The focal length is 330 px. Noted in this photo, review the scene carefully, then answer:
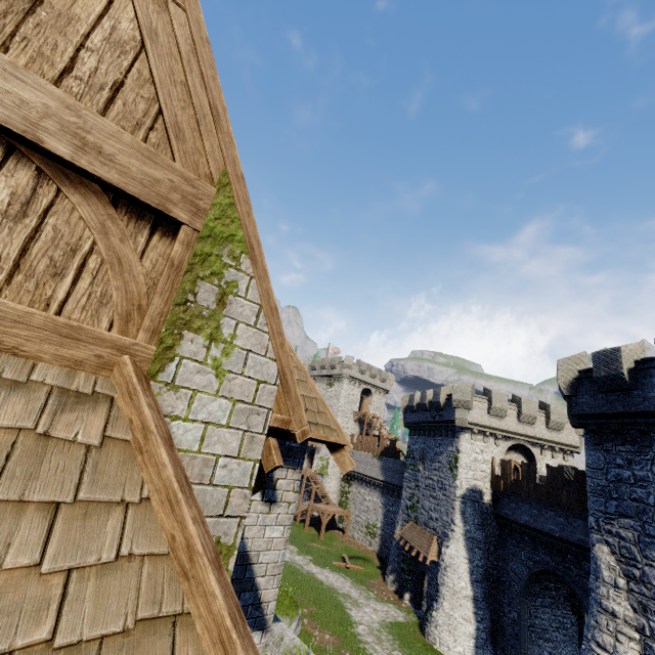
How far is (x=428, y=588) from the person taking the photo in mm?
24328

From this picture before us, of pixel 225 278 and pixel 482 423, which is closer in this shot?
pixel 225 278

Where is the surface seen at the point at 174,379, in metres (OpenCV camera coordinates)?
(-0.98, 0.33, 2.10)

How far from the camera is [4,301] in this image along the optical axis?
1.65 meters

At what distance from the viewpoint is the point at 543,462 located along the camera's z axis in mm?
25578

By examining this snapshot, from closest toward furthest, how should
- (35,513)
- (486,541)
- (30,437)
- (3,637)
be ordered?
(3,637) → (35,513) → (30,437) → (486,541)

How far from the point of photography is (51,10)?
6.61 feet

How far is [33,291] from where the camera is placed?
5.88 ft

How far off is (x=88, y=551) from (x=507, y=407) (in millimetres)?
28569

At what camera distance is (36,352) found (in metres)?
1.70

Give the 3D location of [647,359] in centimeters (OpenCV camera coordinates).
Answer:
(1289, 130, 1320)

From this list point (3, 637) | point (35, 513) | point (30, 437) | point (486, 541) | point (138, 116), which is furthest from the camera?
point (486, 541)

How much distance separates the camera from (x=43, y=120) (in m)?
1.84

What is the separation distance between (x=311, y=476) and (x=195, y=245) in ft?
159

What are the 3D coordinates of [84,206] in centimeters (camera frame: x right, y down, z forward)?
(-147, -74, 199)

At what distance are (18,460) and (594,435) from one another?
19551mm

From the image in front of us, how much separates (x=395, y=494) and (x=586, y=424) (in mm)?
25853

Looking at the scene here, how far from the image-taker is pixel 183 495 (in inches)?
65.3

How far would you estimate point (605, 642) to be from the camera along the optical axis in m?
12.3

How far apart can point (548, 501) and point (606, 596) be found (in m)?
6.84

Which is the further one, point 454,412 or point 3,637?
point 454,412

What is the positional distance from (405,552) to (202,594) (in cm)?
3378
